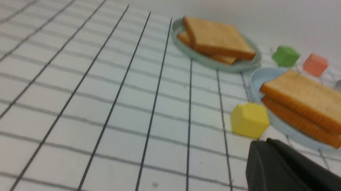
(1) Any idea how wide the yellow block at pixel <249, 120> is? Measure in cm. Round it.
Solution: 5
